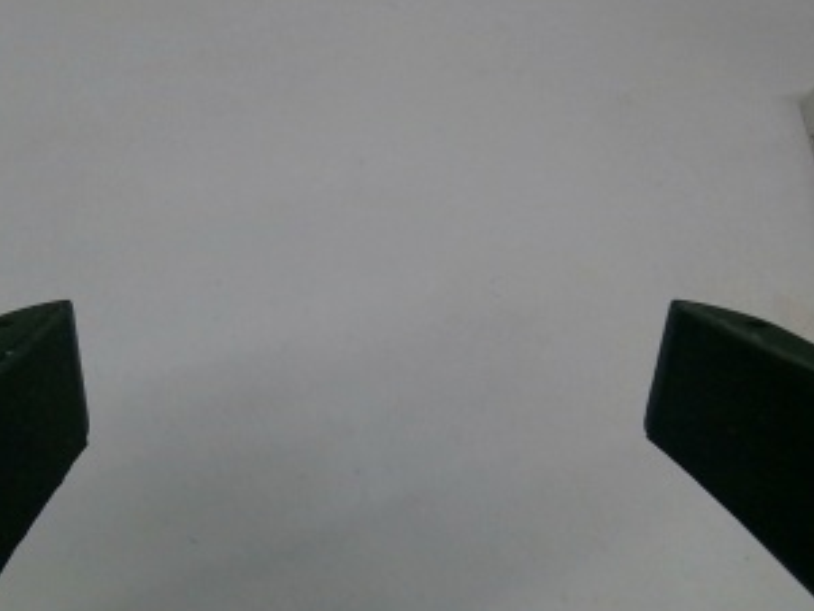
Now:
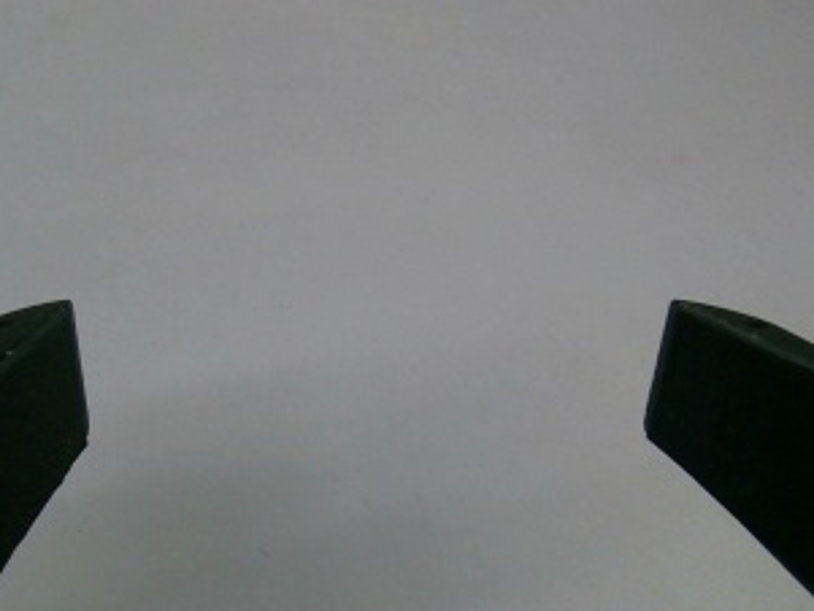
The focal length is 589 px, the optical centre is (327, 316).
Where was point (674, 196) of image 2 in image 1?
[622, 139]
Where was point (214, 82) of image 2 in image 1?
[135, 53]
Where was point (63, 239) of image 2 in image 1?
out of view
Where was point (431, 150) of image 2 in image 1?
[367, 109]
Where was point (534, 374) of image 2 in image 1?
[479, 333]
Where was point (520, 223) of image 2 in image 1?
[462, 178]
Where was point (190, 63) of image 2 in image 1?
[108, 35]
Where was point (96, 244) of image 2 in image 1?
[11, 233]
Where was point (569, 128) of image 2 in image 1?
[511, 76]
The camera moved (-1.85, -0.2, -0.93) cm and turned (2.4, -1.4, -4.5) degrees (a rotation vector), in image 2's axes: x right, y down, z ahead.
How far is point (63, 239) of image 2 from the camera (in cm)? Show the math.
Match in image 1: out of view, so can't triangulate
Depth ≈ 22.6 cm
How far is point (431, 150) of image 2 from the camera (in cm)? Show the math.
Match in image 1: (367, 109)
Lens distortion: small
Without the rotation = (367, 109) rotated by (-2.4, 1.4, 4.5) degrees = (396, 140)
Disparity in x = 396 − 431 = -35 px
Pixels from centre = 396 − 327 = 69 px
Depth = (focal length × move right − pixels from centre × move ahead) ÷ disparity = (589 × (-1.85) − 69 × (-0.93)) ÷ (-35) = (-1089.65 − (-64.17)) ÷ (-35) = -1025.48 ÷ (-35) = 29.3 cm
